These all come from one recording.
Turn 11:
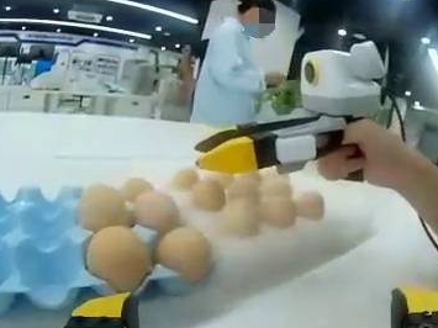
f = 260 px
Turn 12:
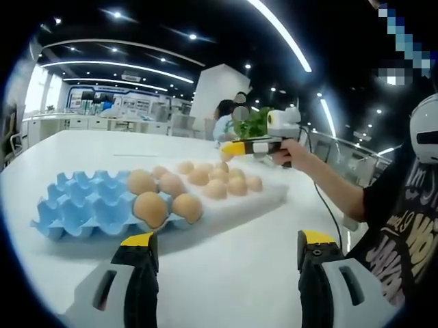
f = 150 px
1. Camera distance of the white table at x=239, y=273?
0.12 m
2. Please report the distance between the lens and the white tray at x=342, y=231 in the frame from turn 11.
0.27 m
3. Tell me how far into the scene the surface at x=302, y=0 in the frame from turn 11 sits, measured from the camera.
3.30 m
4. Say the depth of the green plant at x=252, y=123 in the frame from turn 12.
0.79 m
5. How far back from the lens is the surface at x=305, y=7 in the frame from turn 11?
3.41 m
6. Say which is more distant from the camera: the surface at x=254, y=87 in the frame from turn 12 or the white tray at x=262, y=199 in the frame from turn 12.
the surface at x=254, y=87 in the frame from turn 12
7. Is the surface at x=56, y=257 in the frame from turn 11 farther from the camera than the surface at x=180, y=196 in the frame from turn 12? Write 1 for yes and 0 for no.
0
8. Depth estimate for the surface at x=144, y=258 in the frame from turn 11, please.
0.14 m
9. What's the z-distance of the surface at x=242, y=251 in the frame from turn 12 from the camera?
0.16 m
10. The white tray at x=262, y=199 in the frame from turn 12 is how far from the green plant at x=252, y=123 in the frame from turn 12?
0.61 m
